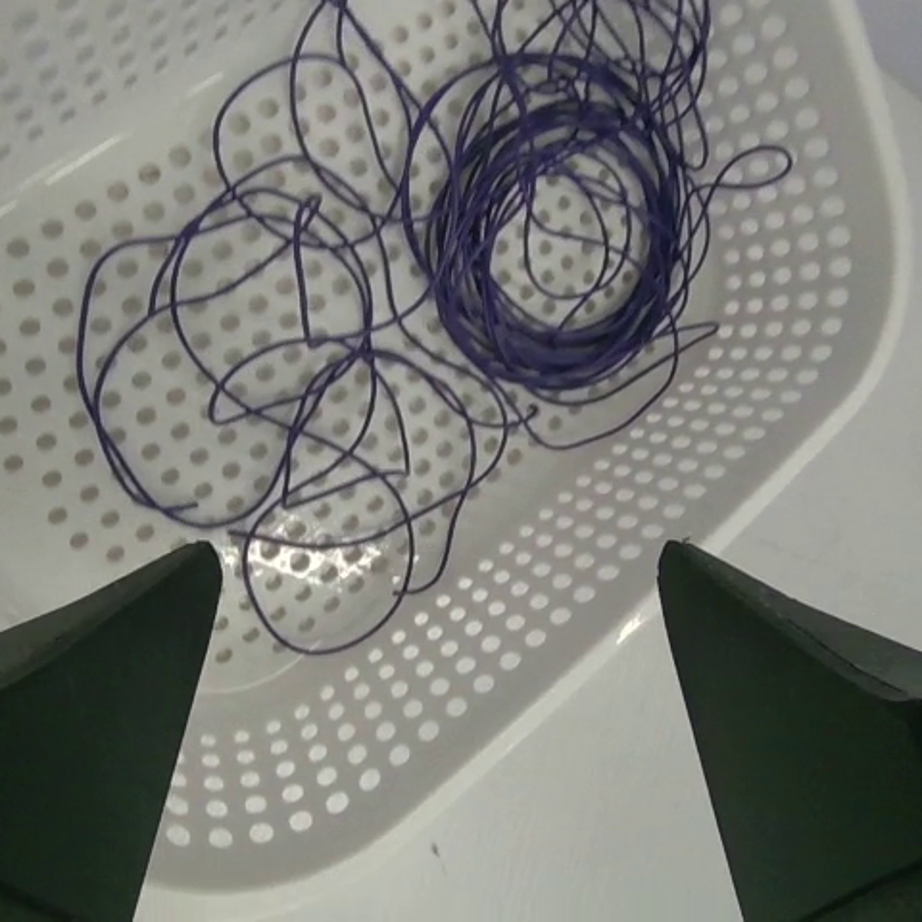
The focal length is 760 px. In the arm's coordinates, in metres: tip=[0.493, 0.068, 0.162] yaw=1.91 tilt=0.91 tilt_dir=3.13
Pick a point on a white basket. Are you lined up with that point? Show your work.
White basket: at (6, 135)
Where the gripper would land if lowered vertically: (283, 501)
Error right in the image ≈ -0.084 m
Error up in the image ≈ 0.109 m
Image right, in the arm's axes = (cos(yaw), sin(yaw)) = (cos(1.91), sin(1.91)) = (-0.333, 0.943)
Image up, in the arm's axes = (-sin(yaw), cos(yaw)) = (-0.943, -0.333)
Move = error right × image right + error up × image up = -0.084 × (-0.333, 0.943) + 0.109 × (-0.943, -0.333) = (-0.075, -0.116) m
Goal = tip + move = (0.493, 0.068) + (-0.075, -0.116) = (0.418, -0.048) m
Distance to move = √((-0.075)² + (-0.116)²) = 0.138 m
Lined up (within 0.02 m)? 0.138 ≥ 0.02, so no
